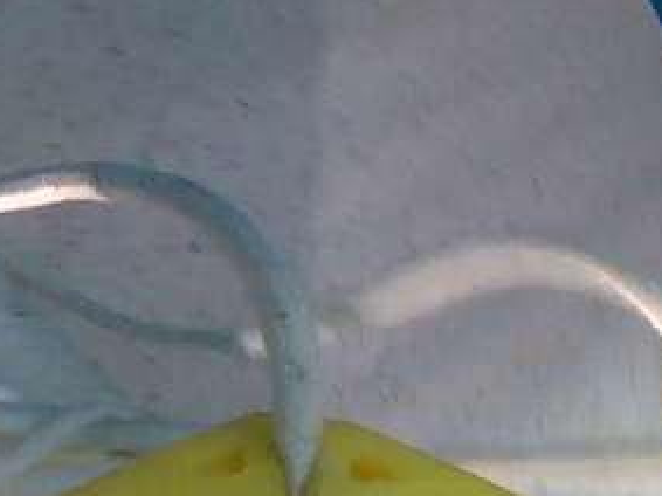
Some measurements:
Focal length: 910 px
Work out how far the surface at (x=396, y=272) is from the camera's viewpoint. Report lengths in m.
0.34 m or so.

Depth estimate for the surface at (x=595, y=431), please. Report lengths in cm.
Somewhere near 40 cm.

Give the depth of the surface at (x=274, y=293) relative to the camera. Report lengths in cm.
The depth is 10 cm.

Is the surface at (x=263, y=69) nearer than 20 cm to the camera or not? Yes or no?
no

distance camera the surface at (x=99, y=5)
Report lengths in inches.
Somewhere near 11 in.

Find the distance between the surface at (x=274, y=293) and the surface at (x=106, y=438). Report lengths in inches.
Roughly 4 in.

